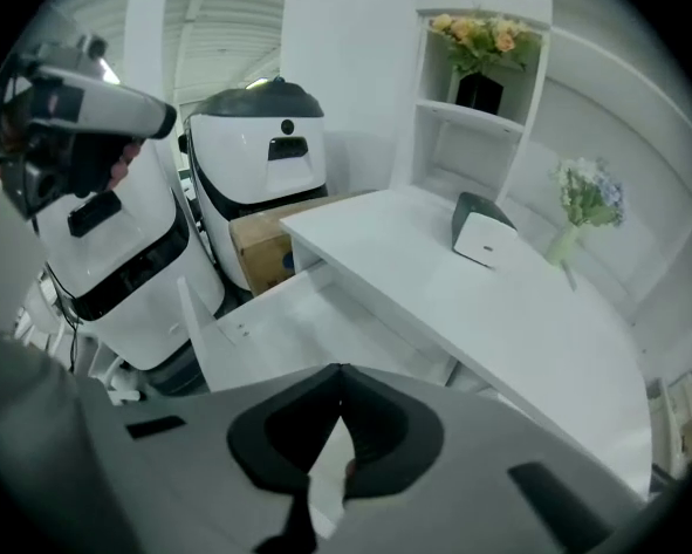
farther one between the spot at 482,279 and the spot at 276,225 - The spot at 276,225
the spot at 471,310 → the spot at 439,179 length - 59 centimetres
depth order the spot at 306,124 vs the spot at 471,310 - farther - The spot at 306,124
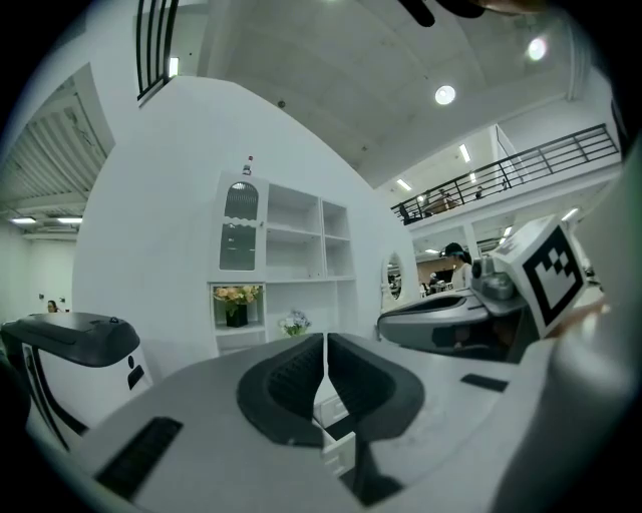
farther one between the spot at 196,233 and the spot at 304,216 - The spot at 304,216
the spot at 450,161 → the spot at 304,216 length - 645 centimetres
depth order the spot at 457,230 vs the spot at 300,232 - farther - The spot at 457,230
